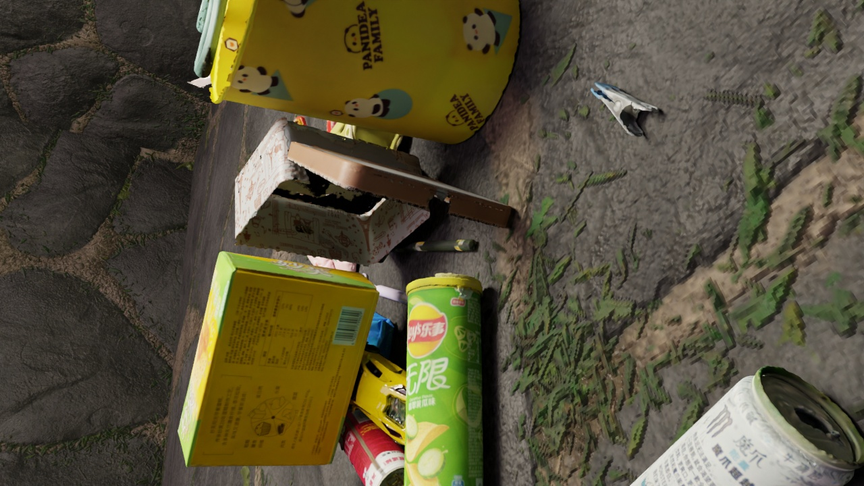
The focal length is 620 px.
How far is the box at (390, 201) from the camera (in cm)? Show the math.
Edge pixels: (236, 178), (510, 223)
True size ≈ 27.6 cm
Apparent size = √((510 - 236)² + (223 - 178)²) = 278 px
Depth = focal length × true size / apparent size = 620 × 27.6 / 278 = 61.6 cm
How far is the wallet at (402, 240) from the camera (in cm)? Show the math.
Edge pixels: (395, 199), (381, 262)
True size ≈ 8.0 cm
Apparent size = √((395 - 381)² + (262 - 199)²) = 65 px
Depth = focal length × true size / apparent size = 620 × 8.0 / 65 = 76.3 cm
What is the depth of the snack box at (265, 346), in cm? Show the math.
Edge pixels: (300, 262), (254, 465)
True size ≈ 21.7 cm
Apparent size = √((300 - 254)² + (465 - 262)²) = 208 px
Depth = focal length × true size / apparent size = 620 × 21.7 / 208 = 64.7 cm
